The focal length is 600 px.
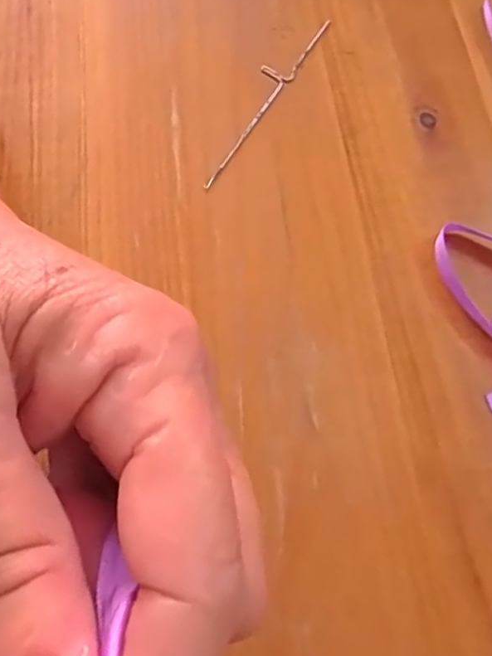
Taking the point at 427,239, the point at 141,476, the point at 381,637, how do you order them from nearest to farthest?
the point at 141,476, the point at 381,637, the point at 427,239

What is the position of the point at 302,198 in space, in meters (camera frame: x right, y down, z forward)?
(0.026, -0.062, 0.281)

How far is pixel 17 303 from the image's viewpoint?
0.11 m

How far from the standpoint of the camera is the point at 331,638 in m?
0.24

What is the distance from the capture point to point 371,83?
305mm

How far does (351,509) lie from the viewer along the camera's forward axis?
0.836 ft

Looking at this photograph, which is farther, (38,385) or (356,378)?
(356,378)

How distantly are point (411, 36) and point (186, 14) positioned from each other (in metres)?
0.12

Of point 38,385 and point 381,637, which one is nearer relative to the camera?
point 38,385

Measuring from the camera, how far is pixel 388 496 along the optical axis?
0.26 meters

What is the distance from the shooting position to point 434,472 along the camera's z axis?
0.26 meters

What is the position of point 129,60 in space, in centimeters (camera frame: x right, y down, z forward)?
(-6.0, -13.8, 28.8)

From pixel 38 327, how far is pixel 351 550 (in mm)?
180

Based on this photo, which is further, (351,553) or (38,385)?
(351,553)

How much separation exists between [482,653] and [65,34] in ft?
1.04

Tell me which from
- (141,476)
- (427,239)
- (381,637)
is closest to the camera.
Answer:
(141,476)

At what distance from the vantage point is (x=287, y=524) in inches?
9.81

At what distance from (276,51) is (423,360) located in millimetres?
169

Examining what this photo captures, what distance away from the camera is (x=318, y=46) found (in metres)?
0.31

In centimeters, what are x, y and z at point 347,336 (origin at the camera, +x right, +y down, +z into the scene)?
(4.3, 0.1, 27.0)

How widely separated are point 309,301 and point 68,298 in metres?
0.17

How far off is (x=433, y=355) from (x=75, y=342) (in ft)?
0.65

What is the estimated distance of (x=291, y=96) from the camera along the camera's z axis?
0.30m
